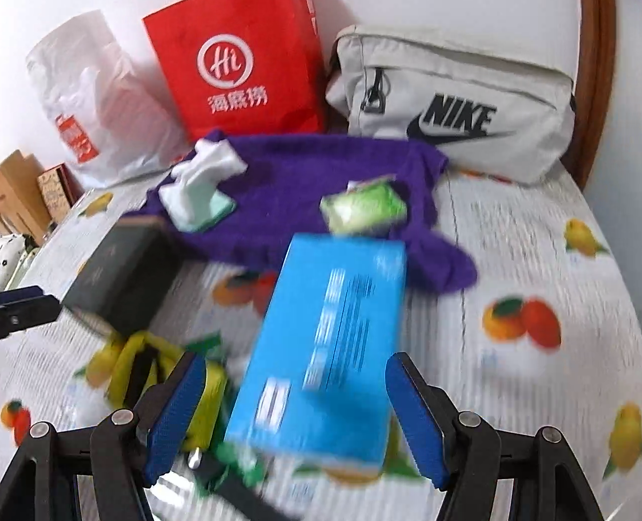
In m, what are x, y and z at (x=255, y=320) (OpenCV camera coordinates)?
(-0.056, 0.052, 0.259)

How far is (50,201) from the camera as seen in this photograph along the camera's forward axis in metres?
0.69

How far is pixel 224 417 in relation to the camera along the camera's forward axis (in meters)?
0.19

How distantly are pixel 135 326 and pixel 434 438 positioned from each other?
0.878 ft

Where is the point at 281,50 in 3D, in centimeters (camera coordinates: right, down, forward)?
(-4.6, -28.2, 34.0)

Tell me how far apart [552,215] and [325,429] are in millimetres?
363

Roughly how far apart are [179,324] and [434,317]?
8.94 inches

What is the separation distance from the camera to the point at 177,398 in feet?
0.26

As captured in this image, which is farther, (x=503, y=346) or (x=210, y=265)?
(x=210, y=265)

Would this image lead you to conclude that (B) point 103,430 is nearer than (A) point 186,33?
Yes

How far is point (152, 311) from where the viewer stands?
0.877 ft

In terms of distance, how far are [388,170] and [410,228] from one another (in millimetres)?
133

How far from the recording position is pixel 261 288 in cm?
28.1

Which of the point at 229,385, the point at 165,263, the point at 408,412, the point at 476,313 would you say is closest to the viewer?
the point at 408,412

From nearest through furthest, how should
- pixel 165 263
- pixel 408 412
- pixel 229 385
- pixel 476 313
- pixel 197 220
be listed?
pixel 408 412, pixel 229 385, pixel 476 313, pixel 165 263, pixel 197 220

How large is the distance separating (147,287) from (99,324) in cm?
6.0

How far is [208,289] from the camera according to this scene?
287 millimetres

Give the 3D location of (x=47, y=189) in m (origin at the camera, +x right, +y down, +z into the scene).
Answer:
(-0.850, -0.241, 0.666)

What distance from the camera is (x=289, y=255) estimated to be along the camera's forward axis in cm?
22.6

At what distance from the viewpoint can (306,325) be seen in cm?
18.2

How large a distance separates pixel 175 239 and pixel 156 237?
0.03 metres

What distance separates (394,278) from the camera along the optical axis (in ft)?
0.66

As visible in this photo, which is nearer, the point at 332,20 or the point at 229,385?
the point at 229,385
